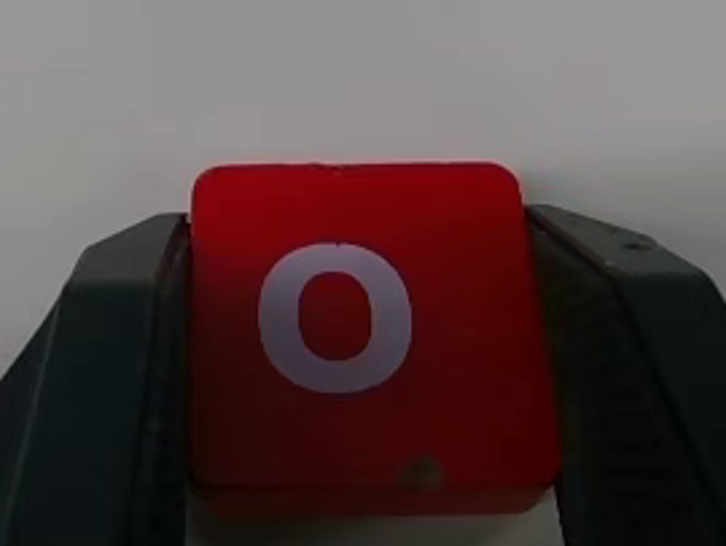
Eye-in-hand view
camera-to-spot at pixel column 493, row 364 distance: 3.6 inches
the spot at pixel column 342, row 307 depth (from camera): 3.6 inches
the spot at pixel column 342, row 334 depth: 3.6 inches
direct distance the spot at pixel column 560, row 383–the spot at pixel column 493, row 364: 0.2 inches
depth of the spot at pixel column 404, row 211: 3.8 inches
